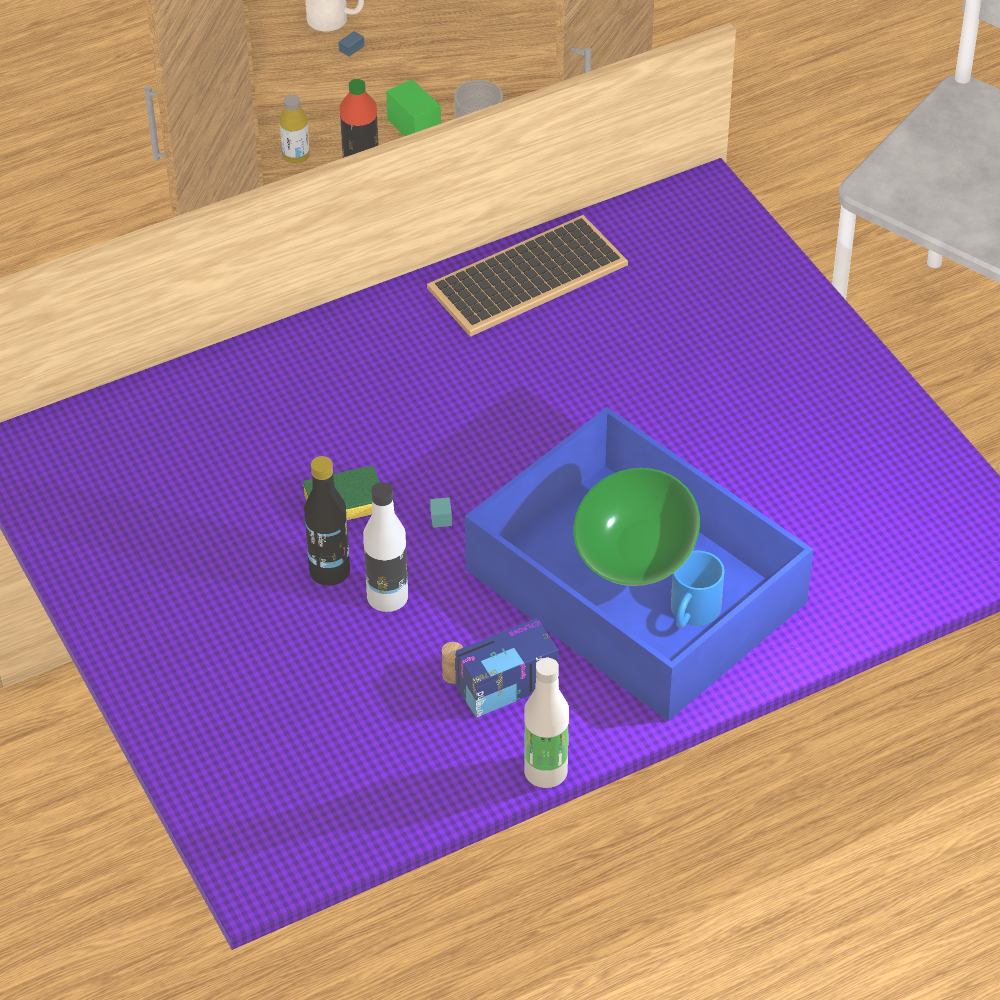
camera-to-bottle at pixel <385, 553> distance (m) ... 4.0
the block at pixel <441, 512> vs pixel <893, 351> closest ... block at pixel <441, 512>
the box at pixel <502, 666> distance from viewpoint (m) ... 3.9
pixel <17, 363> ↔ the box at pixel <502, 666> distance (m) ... 0.9
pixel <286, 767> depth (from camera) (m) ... 3.9
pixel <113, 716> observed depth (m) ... 4.0
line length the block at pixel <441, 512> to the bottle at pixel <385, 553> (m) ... 0.2
